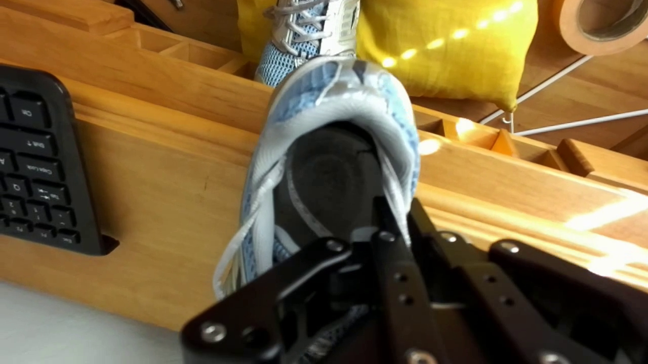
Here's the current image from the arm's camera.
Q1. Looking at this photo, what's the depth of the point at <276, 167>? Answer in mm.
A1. approximately 148 millimetres

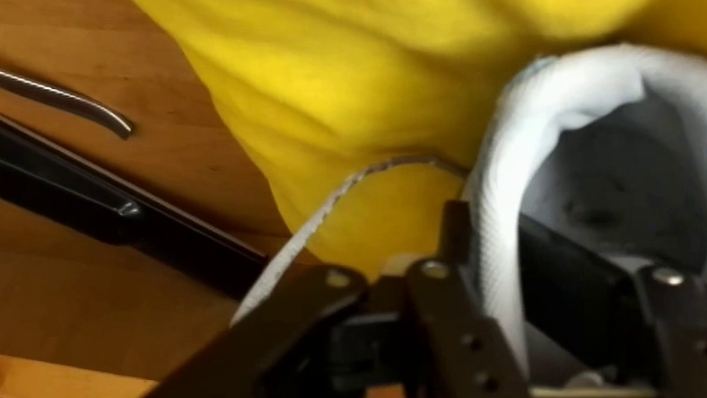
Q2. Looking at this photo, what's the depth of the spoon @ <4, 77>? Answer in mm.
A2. approximately 360 millimetres

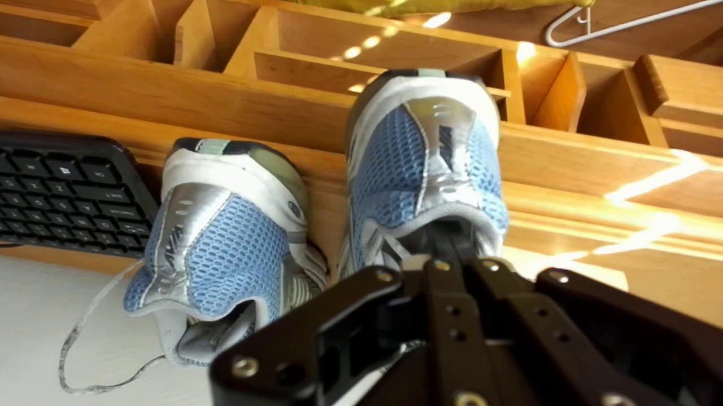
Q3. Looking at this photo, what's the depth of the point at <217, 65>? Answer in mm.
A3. approximately 508 millimetres

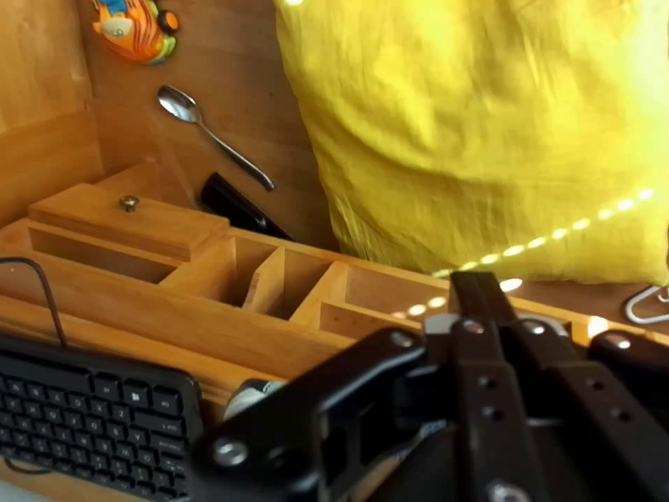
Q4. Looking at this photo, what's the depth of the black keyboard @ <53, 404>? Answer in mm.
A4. approximately 406 millimetres

